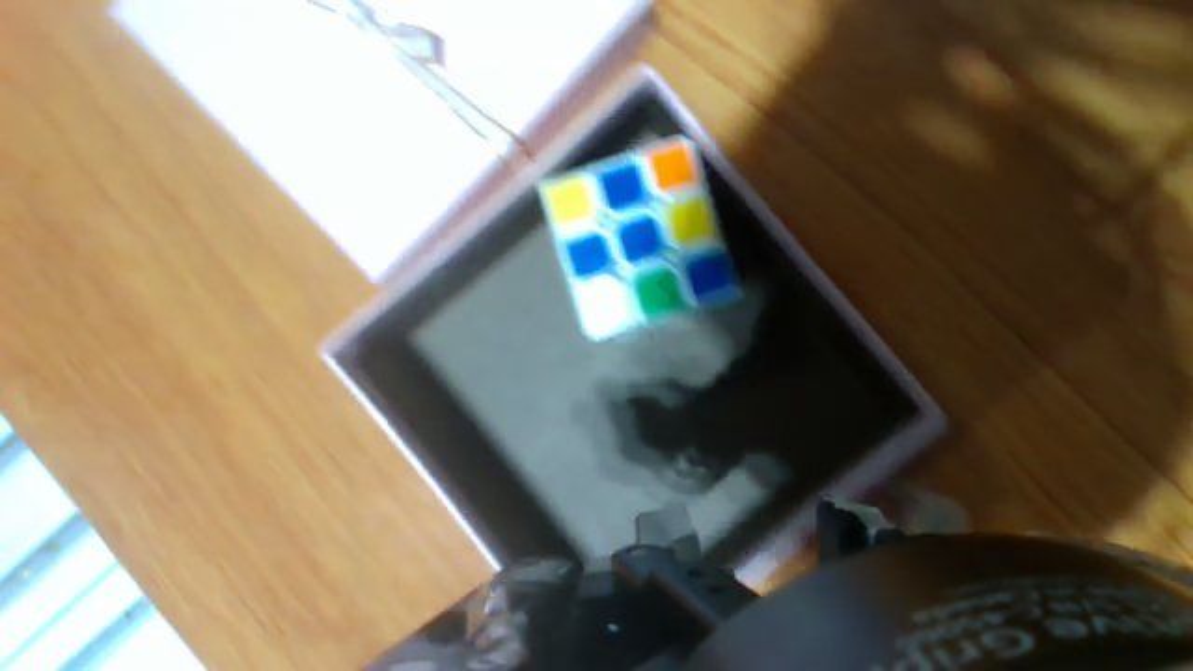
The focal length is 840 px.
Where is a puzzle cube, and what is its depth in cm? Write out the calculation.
Location: (627, 205)
Edge pixels: (613, 157), (663, 317)
Size in the image = √((663 - 613)² + (317 - 157)²) = 168 px
Physical size ≈ 5.7 cm
Distance = focal length · physical size / size in the image = 840 · 5.7 / 168 = 28.5 cm
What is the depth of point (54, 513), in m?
0.361
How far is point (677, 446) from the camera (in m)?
0.341
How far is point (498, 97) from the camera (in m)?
0.316
